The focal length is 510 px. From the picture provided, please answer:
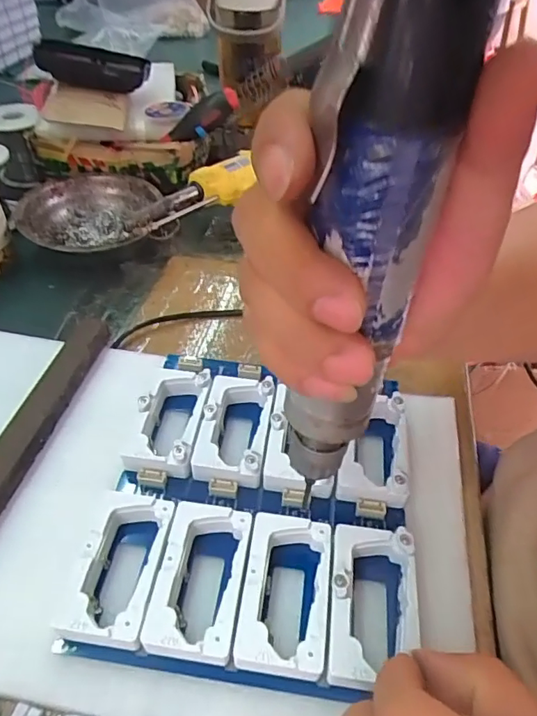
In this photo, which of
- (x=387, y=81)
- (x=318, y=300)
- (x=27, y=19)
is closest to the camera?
(x=387, y=81)

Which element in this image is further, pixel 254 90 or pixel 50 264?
pixel 254 90

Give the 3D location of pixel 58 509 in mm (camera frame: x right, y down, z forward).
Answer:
(-115, 83, 280)

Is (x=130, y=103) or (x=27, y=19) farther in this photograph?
(x=27, y=19)

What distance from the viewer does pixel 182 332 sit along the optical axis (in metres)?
0.41

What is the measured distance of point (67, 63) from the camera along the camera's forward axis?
0.50 metres

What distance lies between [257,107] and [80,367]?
14.53 inches

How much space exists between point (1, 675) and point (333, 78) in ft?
0.89

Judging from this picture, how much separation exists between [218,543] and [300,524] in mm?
45

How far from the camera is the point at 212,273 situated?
1.510 feet

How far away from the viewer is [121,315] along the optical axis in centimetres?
42.1

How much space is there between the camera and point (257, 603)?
9.20 inches

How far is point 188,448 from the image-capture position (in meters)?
0.29

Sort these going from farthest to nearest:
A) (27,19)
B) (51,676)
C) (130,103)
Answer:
(27,19) > (130,103) > (51,676)

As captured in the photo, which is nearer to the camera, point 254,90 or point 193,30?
point 254,90

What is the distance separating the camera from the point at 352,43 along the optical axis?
125 mm

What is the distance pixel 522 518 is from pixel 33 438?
0.28m

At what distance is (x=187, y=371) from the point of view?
334mm

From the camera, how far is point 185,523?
0.26 meters

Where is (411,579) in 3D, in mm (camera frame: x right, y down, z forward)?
(69, 106, 245)

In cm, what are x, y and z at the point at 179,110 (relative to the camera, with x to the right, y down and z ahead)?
(-8.8, -24.4, 50.2)

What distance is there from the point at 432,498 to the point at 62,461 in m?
0.22

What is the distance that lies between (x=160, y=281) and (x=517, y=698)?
1.224ft
